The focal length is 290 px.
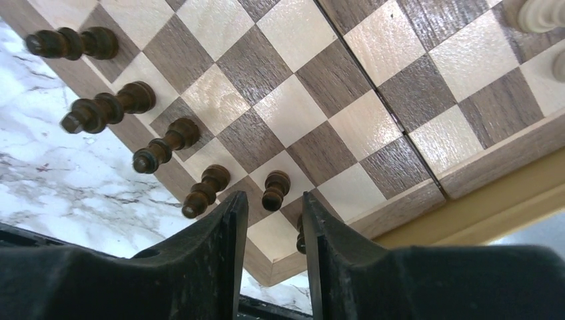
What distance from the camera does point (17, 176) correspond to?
244mm

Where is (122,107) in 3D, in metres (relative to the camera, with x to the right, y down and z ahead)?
(-0.081, -0.027, 0.143)

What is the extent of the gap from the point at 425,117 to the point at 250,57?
0.316 ft

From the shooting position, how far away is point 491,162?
15.4 cm

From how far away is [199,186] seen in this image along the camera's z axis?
159 millimetres

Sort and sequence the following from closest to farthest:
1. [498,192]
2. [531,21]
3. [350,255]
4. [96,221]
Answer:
[350,255]
[531,21]
[498,192]
[96,221]

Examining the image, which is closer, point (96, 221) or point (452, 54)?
point (452, 54)

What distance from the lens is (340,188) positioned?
0.174 m

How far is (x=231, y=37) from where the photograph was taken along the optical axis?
0.485 ft

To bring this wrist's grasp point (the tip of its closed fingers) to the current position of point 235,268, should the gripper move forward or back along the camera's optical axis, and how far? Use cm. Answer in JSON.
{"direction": "back", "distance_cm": 3.6}

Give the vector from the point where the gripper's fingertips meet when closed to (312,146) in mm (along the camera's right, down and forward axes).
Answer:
(21, -28, 17)

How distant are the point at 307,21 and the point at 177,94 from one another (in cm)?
8.3

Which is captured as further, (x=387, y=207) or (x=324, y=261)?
(x=387, y=207)

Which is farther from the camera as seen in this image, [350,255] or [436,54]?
[436,54]

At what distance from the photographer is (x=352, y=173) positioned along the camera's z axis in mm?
169

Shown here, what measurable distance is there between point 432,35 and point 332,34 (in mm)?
47

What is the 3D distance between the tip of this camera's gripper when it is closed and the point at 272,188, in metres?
0.018

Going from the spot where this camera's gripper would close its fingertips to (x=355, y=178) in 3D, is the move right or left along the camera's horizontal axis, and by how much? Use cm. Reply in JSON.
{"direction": "right", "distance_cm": 4.7}

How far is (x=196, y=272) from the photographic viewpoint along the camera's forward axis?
0.068 m

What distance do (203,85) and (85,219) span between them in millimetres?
185

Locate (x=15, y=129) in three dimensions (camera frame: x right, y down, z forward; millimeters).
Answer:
(-210, -25, 224)

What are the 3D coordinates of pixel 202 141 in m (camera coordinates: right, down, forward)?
(-0.050, -0.012, 0.176)

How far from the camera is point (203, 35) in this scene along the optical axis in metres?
0.150

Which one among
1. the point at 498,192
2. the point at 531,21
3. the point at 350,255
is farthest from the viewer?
the point at 498,192

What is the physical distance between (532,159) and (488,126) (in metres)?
0.031

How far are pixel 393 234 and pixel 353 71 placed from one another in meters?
0.104

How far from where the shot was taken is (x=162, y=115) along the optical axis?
172 mm
